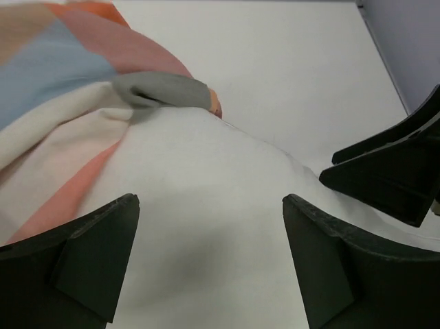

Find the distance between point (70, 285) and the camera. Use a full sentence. The distance between the lens and point (70, 285) is 8.3 centimeters.
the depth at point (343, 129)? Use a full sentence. The distance between the lens and point (343, 129) is 52.5 centimeters.
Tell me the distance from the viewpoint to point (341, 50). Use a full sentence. In camera coordinates, point (341, 50) has a depth of 58.5 centimeters.
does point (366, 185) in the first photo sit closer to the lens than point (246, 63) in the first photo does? yes
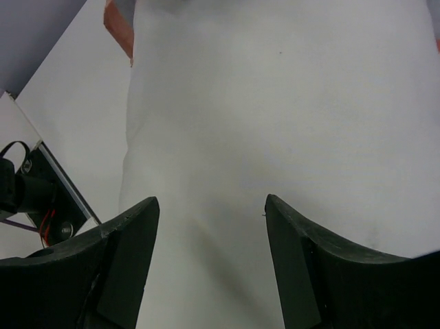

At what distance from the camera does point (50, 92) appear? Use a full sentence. By my estimate, point (50, 92) is 53.8 centimeters from the camera.
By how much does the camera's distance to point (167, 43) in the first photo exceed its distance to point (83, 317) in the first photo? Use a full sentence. The difference in camera distance, point (167, 43) in the first photo minus point (83, 317) in the first photo, is 36.4 centimeters.
